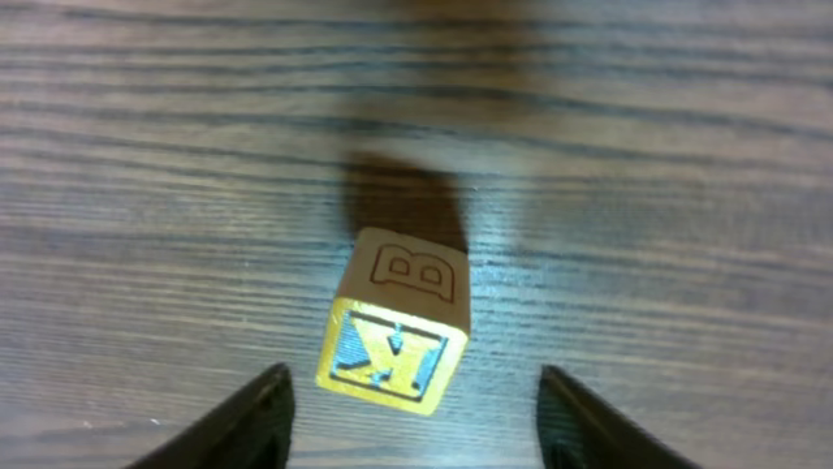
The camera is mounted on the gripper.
Width of the block please. Use m. Just the number. 0.030
Need depth of the block from the camera. Use m. Just the number. 0.090
